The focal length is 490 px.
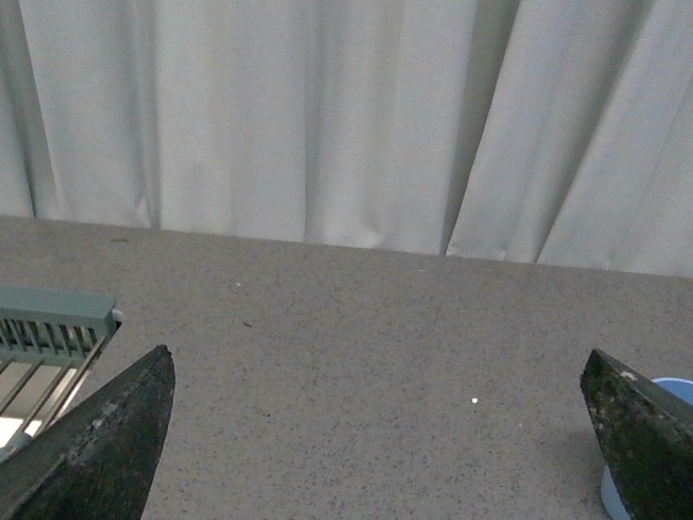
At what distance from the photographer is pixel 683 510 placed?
7.4 cm

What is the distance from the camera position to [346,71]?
0.572m

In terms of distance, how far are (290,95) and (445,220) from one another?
0.857ft

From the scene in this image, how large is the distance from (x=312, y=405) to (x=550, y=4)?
0.466 metres

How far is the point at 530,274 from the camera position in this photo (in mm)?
657

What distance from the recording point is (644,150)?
1.905 feet

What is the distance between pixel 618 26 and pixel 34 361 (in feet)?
2.341

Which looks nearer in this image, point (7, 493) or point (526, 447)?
point (7, 493)

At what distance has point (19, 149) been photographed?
64.5cm

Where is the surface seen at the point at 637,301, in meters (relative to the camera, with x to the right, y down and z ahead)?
(0.365, 0.052, 0.623)

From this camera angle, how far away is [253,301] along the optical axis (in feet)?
1.849

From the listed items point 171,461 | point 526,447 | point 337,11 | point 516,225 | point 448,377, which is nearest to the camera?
point 171,461

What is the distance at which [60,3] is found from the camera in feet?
1.759

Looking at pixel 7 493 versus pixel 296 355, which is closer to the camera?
pixel 7 493

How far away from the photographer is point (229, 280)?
592 millimetres

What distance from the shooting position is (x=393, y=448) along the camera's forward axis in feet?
1.338

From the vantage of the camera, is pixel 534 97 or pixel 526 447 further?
pixel 534 97

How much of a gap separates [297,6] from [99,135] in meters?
0.302

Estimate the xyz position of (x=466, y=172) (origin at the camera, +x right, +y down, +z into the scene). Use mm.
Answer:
(154, -112, 636)

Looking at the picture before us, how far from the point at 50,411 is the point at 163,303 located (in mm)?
159

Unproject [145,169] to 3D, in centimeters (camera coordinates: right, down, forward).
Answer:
(-27.5, -12.3, 66.2)

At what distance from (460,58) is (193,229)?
41.3 cm

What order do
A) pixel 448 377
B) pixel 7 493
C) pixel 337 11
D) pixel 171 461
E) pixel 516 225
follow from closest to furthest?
pixel 7 493
pixel 171 461
pixel 448 377
pixel 337 11
pixel 516 225
